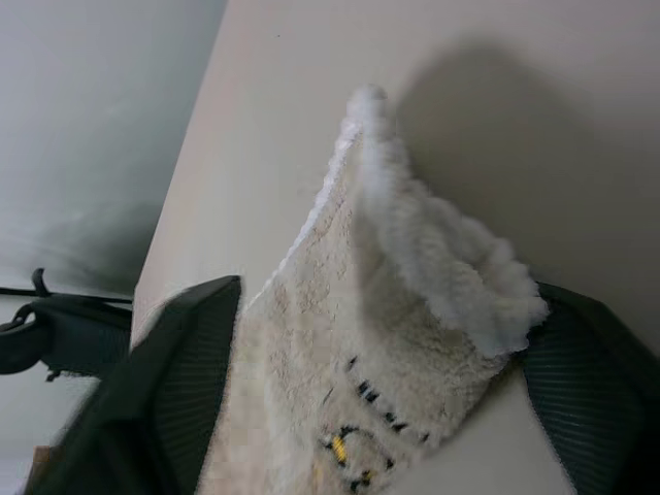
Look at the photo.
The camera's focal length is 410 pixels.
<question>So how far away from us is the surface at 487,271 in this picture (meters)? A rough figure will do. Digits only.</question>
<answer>0.08</answer>
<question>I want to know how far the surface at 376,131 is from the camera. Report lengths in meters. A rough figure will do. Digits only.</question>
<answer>0.11</answer>
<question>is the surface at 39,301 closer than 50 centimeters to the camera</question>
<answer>no</answer>
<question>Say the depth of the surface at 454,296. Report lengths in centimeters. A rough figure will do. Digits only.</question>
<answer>8</answer>
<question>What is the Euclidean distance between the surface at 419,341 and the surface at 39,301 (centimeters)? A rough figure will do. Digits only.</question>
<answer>102</answer>
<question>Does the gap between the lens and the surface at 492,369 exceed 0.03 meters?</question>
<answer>yes</answer>
